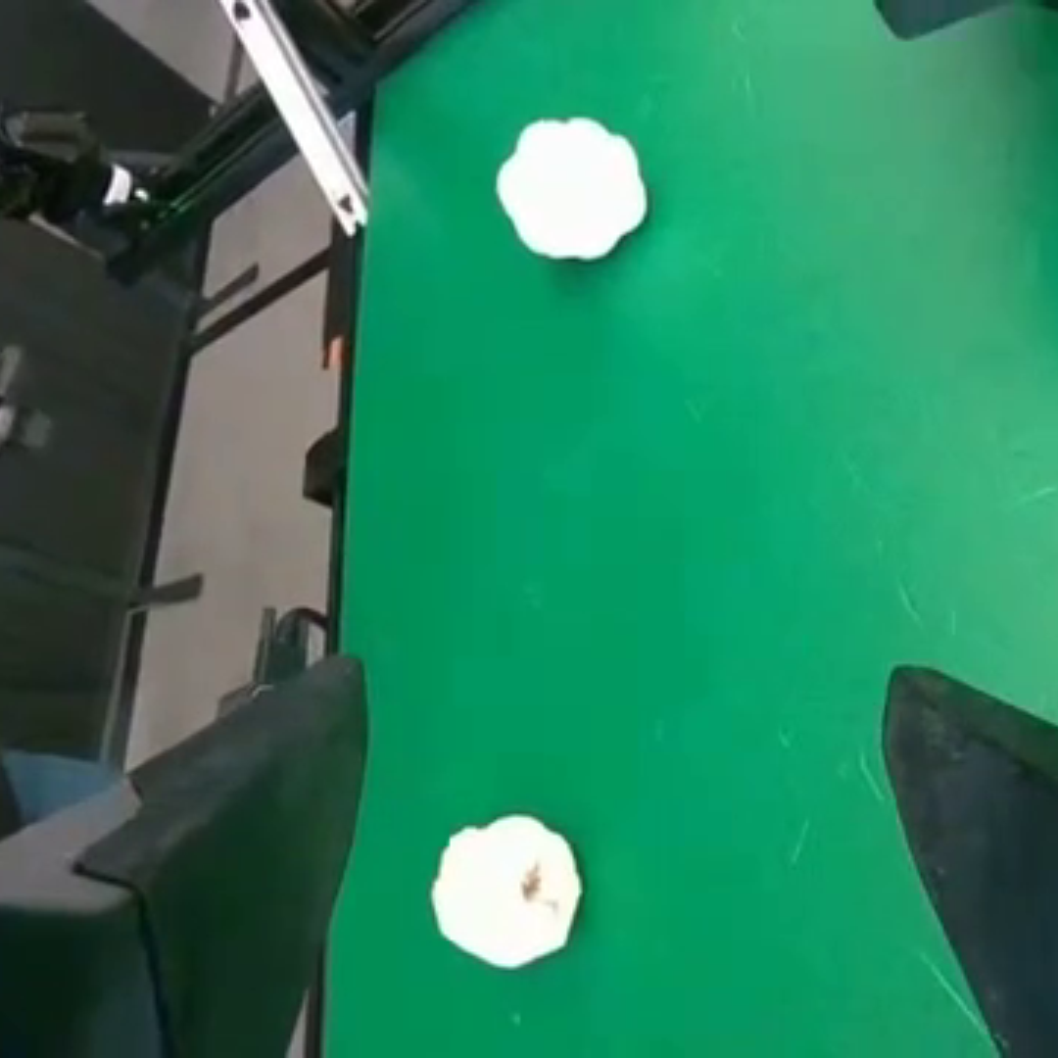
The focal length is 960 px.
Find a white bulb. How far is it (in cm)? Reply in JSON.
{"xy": [506, 886], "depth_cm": 29.5}
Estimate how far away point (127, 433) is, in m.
2.369
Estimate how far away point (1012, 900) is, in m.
0.083
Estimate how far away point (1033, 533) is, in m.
0.270
